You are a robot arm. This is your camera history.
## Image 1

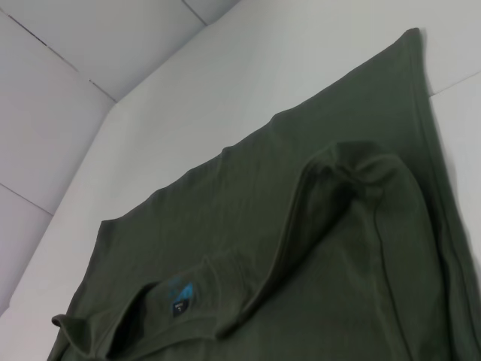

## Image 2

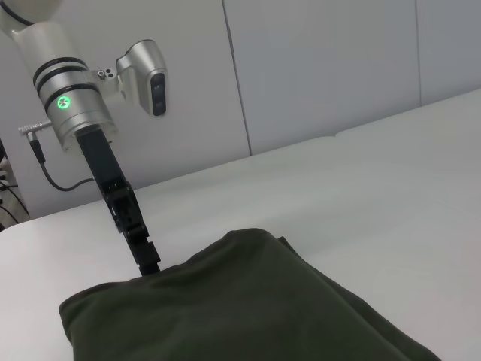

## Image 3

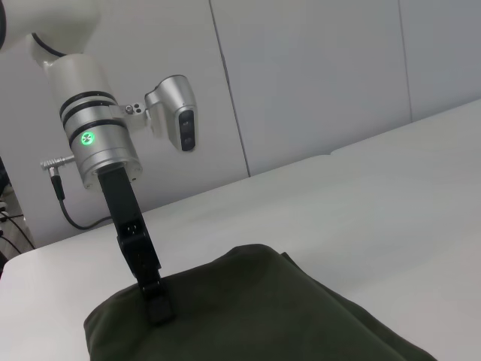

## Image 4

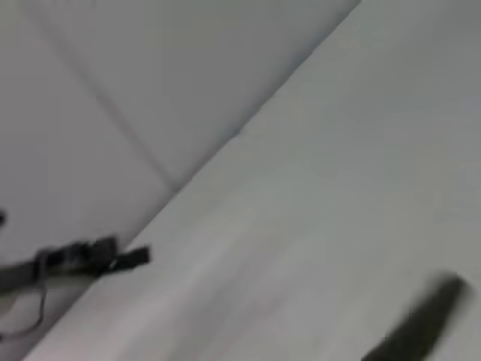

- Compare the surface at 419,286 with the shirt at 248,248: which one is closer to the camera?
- The surface at 419,286.
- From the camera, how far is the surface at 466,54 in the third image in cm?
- 99.8 centimeters.
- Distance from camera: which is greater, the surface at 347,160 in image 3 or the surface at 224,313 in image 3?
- The surface at 347,160 in image 3.
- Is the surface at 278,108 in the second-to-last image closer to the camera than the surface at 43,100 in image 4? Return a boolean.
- False
